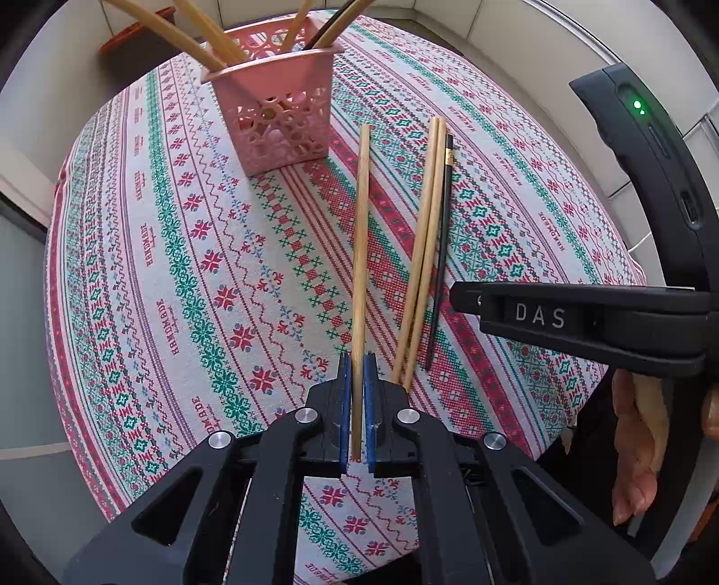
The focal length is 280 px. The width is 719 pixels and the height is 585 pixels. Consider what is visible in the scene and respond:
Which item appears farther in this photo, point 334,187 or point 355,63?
point 355,63

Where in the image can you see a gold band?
[449, 157]

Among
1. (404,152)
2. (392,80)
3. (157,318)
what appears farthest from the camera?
(392,80)

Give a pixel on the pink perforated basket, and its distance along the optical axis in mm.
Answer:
(274, 121), 148 mm

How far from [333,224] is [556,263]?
19.2cm

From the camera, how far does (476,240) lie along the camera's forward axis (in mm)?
195

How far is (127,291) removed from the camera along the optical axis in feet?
0.518

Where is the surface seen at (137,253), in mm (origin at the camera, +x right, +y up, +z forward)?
(-177, 33, 166)

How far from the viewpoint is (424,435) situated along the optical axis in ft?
0.229

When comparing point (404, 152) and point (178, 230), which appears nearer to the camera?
point (178, 230)

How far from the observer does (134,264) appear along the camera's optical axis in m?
0.164

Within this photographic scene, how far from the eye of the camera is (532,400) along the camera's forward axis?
167mm

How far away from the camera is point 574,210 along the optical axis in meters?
0.221

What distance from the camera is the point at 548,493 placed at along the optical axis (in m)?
0.043

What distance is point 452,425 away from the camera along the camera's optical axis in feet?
0.522

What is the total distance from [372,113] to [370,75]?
0.255 feet

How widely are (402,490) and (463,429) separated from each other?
57mm

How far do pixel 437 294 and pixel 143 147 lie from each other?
1.047 feet

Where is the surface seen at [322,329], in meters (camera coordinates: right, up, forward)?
(-0.023, -0.021, 0.167)

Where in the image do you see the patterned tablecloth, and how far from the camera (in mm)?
[134, 269], 163 mm
